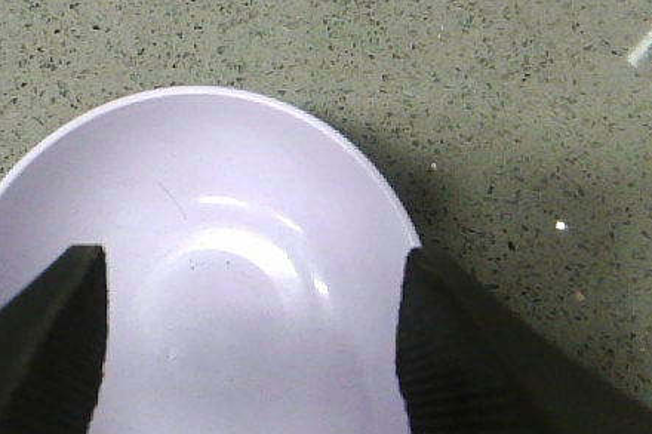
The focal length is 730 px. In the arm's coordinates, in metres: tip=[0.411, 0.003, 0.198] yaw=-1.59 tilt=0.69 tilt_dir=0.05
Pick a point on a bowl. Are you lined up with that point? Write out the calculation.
Bowl: pixel (257, 240)
Where the gripper would land if it went straight down: (271, 330)
Error right in the picture ≈ -0.006 m
Error up in the picture ≈ 0.029 m
Picture right, in the arm's axes = (cos(yaw), sin(yaw)) = (cos(-1.59), sin(-1.59)) = (-0.019, -1.000)
Picture up, in the arm's axes = (-sin(yaw), cos(yaw)) = (1.000, -0.019)
Move = error right * picture right + error up * picture up = -0.006 * (-0.019, -1.000) + 0.029 * (1.000, -0.019) = (0.029, 0.005) m
New position = tip + move = (0.411, 0.003) + (0.029, 0.005) = (0.440, 0.008) m
Distance to move = sqrt(0.029^2 + 0.005^2) = 0.029 m
Lined up (within 0.02 m)? 0.029 >= 0.02, so no
